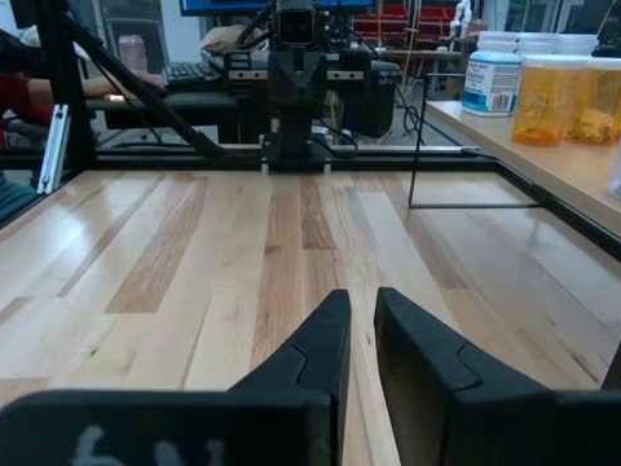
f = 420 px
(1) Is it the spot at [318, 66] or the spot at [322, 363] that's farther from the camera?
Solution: the spot at [318, 66]
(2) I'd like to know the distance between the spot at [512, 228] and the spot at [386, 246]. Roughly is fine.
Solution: roughly 7 in
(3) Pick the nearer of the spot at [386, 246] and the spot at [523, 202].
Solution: the spot at [386, 246]
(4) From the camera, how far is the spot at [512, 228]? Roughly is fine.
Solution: roughly 21 in
